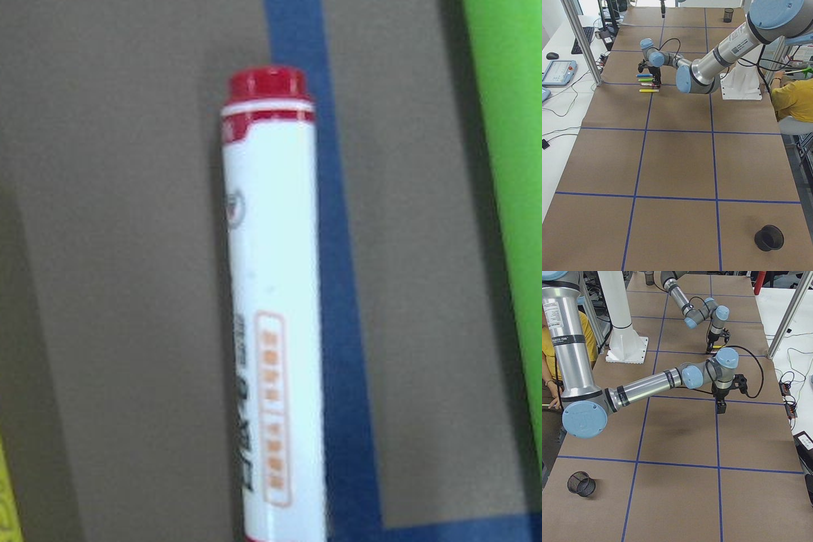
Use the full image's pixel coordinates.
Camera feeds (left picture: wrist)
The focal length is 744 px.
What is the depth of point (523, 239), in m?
0.127
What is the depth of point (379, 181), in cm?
13.6
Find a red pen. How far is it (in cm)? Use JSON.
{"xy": [274, 469], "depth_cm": 13.0}
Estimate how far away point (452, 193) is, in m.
0.136
